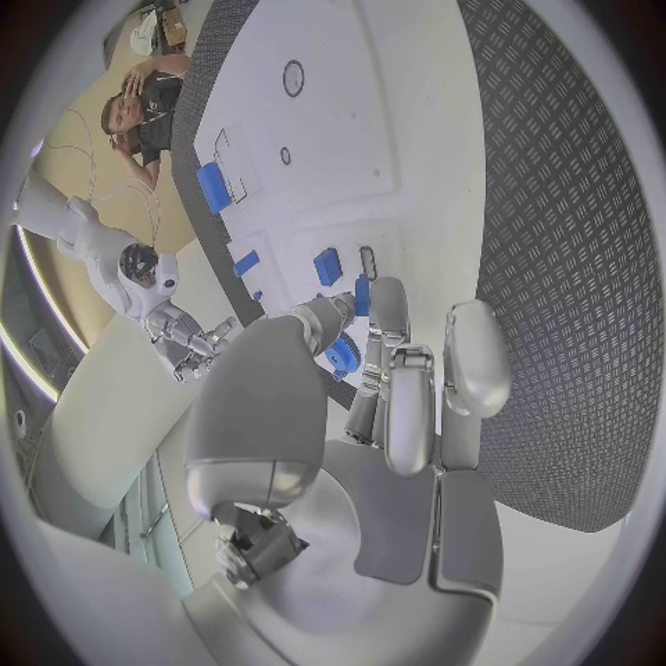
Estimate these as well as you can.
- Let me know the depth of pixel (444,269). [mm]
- Approximately 110 mm.
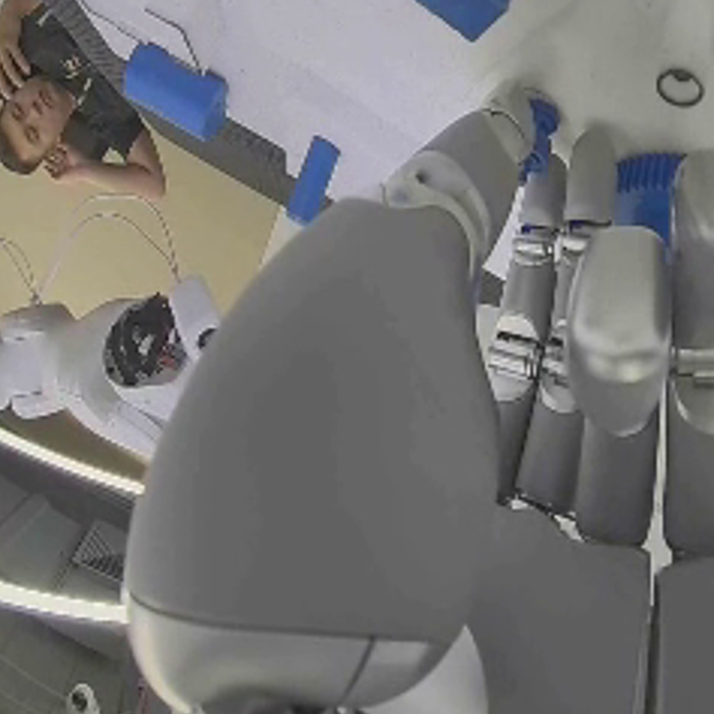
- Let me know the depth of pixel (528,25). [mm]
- Approximately 72 mm.
